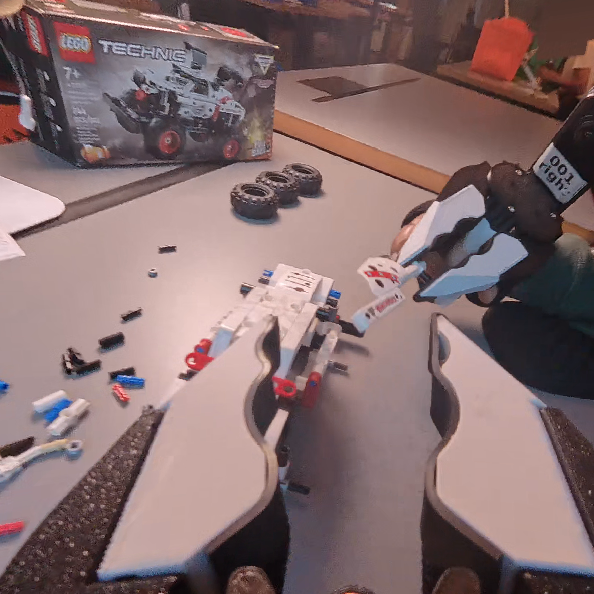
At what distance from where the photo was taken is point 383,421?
0.283 metres

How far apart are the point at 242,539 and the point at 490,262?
0.834 ft

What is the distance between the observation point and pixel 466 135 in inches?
37.53

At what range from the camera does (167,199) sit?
1.715 ft

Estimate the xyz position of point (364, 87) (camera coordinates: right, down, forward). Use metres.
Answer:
(0.200, -0.535, 1.157)

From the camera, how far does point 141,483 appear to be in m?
0.076

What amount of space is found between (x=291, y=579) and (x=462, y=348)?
0.163 meters

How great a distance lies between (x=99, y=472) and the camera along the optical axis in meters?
0.080

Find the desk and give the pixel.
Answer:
[38, 299]

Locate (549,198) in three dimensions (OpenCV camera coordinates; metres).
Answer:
(0.203, -0.076, 0.307)

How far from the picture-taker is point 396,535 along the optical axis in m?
0.213

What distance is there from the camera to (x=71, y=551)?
0.212ft

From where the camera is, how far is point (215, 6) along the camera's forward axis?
124.63 inches
